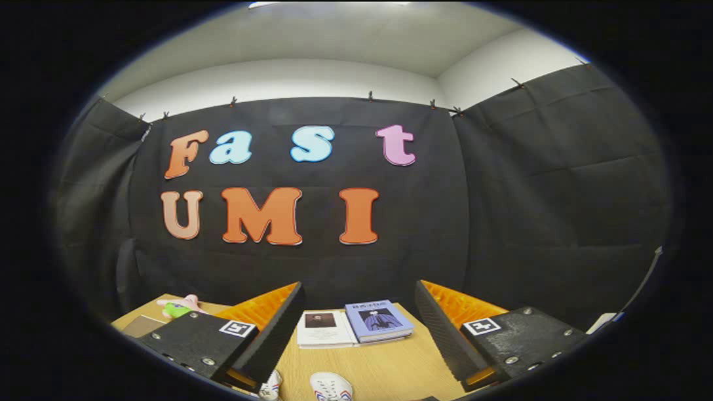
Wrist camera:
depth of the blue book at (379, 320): 62 cm
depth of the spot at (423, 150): 103 cm
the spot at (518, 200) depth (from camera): 77 cm
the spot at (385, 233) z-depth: 92 cm
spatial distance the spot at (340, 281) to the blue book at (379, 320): 29 cm
